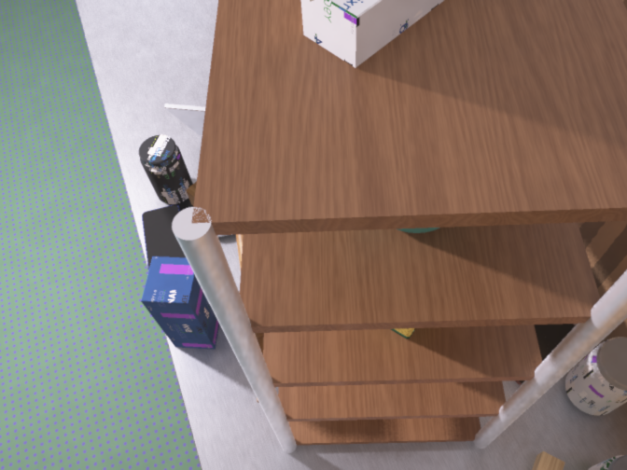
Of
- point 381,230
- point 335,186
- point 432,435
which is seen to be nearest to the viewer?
point 335,186

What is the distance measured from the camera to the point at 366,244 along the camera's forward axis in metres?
0.47

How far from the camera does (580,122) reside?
1.085 feet

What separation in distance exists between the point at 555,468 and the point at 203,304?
0.55 m

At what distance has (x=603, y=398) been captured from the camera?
76.8 centimetres

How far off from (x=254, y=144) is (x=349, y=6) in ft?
0.33

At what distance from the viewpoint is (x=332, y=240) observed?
0.47 m

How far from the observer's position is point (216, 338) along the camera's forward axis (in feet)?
3.03

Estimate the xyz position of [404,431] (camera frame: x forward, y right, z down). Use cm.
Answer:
(82.2, 13.3, 28.8)

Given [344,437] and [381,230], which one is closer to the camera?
[381,230]

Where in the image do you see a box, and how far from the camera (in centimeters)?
[179, 304], 76.6 centimeters

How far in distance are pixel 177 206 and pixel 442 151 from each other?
80.4 centimetres

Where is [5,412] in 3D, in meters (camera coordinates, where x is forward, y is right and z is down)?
(1.592, -0.871, 0.502)

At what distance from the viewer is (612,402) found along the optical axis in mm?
766

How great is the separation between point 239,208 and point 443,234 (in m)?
0.22

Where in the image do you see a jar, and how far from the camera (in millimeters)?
(165, 169), 978 millimeters

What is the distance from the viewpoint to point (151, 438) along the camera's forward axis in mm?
1534

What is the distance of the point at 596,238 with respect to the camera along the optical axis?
841mm

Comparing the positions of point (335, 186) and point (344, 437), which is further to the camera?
point (344, 437)
